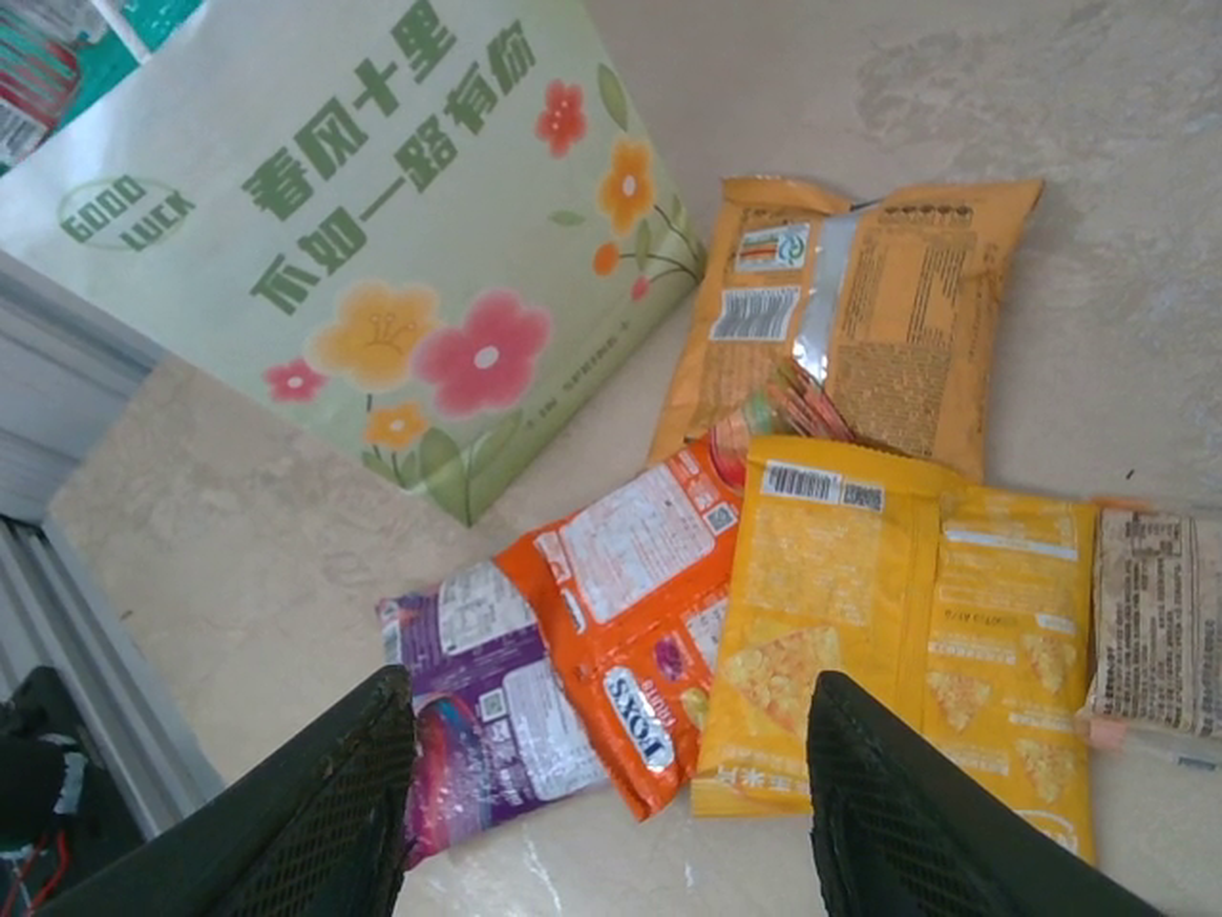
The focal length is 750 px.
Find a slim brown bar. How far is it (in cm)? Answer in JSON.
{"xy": [1165, 621], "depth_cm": 25.3}
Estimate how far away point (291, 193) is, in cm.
24.9
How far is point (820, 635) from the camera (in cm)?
28.3
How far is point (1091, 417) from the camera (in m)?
0.31
